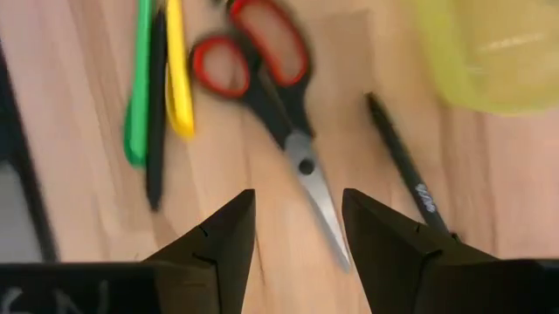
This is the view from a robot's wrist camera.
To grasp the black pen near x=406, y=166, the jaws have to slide right.
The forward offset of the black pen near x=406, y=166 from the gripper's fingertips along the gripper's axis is 6 cm.
